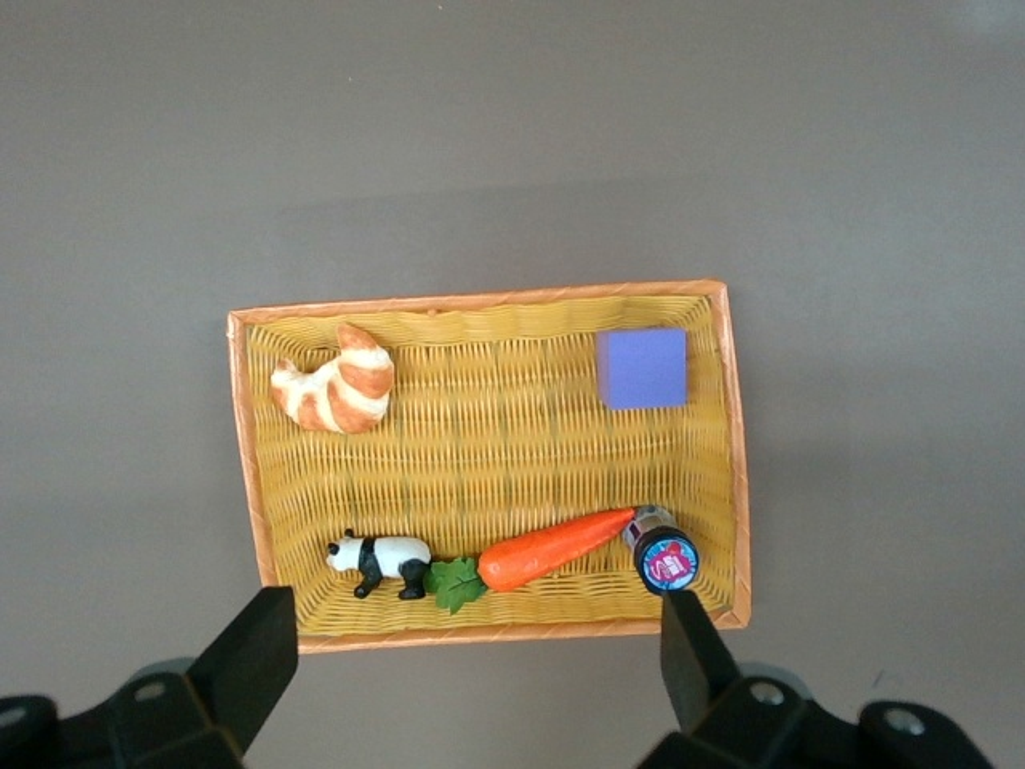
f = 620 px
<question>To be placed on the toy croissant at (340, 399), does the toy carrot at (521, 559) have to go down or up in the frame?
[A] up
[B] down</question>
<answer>A</answer>
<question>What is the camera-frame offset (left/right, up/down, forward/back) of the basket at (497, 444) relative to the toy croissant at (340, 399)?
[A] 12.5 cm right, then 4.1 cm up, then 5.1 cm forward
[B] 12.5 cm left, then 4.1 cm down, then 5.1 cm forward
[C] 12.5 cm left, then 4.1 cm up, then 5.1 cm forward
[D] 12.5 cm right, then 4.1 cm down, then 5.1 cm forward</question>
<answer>D</answer>
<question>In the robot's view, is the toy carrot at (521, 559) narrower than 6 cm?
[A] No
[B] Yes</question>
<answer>B</answer>
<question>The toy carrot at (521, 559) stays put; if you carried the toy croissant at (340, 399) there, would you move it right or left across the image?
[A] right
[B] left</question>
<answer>A</answer>
